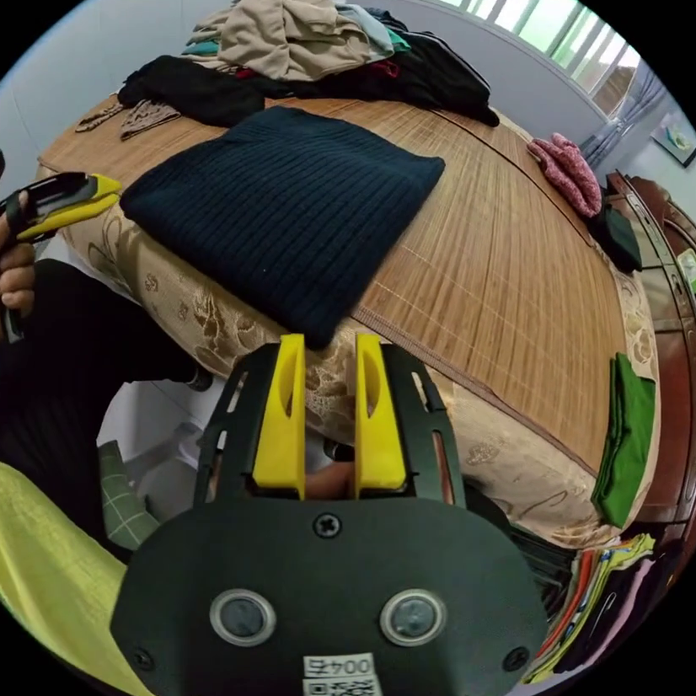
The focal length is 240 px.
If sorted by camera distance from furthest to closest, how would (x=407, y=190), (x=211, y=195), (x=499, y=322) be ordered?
(x=499, y=322) > (x=407, y=190) > (x=211, y=195)

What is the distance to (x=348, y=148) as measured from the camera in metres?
0.267

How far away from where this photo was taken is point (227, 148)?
198 mm

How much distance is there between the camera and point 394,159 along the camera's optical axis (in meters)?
0.281

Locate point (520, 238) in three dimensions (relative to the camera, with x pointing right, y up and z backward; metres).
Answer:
(0.350, 0.215, -0.375)

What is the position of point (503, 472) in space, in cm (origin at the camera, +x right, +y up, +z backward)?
(21.2, -16.5, -25.4)

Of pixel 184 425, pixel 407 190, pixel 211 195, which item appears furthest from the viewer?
pixel 184 425

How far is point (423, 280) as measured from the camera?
10.79 inches

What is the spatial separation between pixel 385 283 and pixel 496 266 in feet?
0.711

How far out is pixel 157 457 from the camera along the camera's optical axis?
41.0 cm

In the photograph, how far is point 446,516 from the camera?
4.7 cm

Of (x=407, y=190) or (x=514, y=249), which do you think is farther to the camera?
(x=514, y=249)

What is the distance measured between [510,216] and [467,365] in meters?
0.384

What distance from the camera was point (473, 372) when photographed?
0.849 feet

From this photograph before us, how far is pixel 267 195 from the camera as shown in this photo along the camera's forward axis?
0.193m

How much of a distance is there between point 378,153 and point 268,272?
0.267 metres

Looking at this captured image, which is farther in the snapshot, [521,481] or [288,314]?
[521,481]

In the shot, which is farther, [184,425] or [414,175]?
[184,425]

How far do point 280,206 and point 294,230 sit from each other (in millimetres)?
31

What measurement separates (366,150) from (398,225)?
0.169m

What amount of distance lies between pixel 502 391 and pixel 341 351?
211 mm

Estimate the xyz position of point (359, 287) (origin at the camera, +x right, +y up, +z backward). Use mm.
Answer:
(11, 54, -209)

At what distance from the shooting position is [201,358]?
0.292 m
